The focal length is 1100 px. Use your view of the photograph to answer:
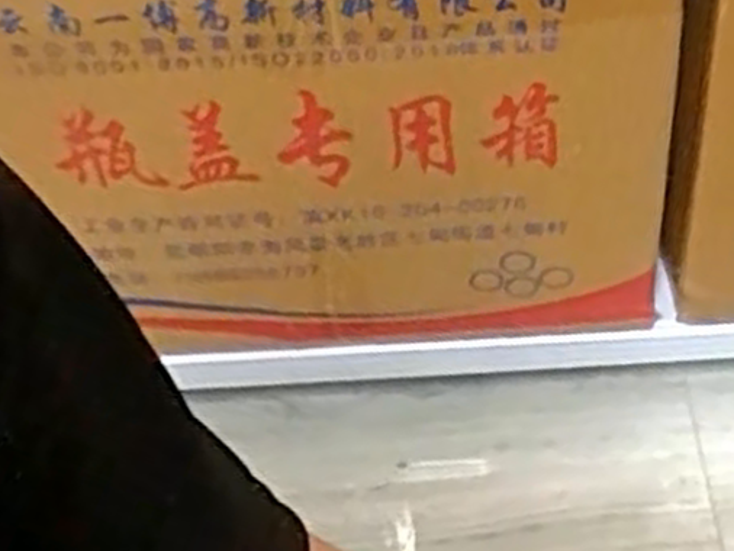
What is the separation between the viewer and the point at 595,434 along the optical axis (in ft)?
3.826

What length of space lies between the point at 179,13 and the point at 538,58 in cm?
25.9

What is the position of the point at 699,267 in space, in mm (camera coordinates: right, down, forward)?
(311, -6, 1006)

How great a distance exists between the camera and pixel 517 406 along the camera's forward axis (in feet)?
3.887

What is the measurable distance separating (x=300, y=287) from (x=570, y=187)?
0.265 metres

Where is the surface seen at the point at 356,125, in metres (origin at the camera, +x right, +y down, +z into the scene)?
(-0.008, -0.118, 0.863)

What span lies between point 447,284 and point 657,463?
0.317 metres

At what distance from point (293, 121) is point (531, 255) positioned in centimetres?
25.8

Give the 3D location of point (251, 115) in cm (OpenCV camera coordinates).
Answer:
(-8.7, -12.4, 85.9)

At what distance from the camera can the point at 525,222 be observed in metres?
0.948

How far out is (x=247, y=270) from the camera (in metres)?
1.005

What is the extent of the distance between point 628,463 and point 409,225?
38.7cm

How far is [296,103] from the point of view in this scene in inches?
33.34

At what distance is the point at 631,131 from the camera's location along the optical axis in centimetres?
86.6

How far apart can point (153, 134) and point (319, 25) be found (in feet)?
0.572

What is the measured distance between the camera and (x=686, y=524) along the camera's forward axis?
1102 mm

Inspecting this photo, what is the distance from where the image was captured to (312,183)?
3.001ft

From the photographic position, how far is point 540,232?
0.960 m
